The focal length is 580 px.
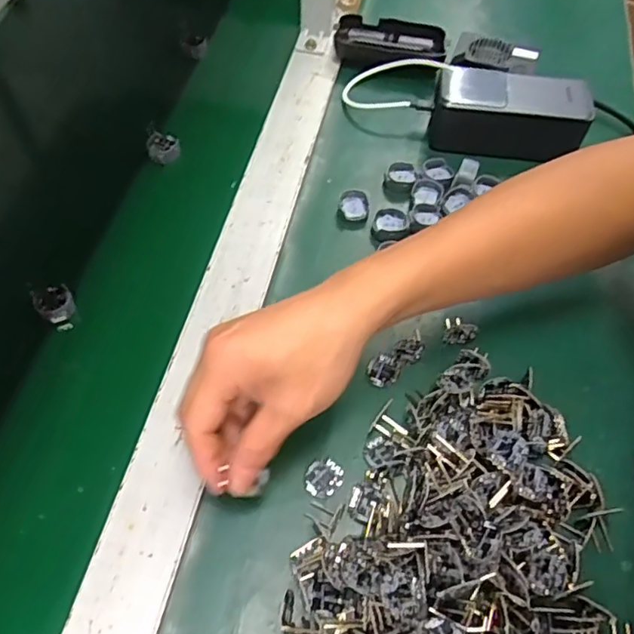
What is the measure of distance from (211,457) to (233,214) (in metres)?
0.230

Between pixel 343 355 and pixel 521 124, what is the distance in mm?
304

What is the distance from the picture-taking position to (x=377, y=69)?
56.3 cm

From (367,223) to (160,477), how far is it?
25.2 centimetres

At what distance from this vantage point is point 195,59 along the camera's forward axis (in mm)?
589

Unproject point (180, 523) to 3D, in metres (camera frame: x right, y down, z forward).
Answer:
(-0.081, 0.124, 0.341)

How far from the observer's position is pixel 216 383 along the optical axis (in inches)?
11.66

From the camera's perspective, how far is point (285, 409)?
0.986ft

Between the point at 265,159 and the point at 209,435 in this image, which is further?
the point at 265,159

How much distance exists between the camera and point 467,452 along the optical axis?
0.347m

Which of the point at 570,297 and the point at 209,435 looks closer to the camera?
the point at 209,435

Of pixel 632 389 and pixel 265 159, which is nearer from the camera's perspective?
pixel 632 389

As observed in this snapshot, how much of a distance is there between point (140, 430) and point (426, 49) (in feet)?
1.515

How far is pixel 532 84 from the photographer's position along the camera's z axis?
48.9 cm

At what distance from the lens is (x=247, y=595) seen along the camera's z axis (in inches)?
12.84

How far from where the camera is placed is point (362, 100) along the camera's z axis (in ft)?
1.779

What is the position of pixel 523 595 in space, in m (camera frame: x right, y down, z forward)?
(0.113, 0.152, 0.305)

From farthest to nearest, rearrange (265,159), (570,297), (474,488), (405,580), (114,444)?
(265,159) > (570,297) > (114,444) > (474,488) > (405,580)

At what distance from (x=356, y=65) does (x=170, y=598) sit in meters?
0.494

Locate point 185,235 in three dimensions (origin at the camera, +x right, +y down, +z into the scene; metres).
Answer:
(-0.108, -0.067, 0.479)

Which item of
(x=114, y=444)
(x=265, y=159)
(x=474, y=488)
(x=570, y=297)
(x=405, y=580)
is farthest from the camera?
(x=265, y=159)

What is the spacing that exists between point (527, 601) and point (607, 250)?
0.210m

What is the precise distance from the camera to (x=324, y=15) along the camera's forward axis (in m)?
0.585
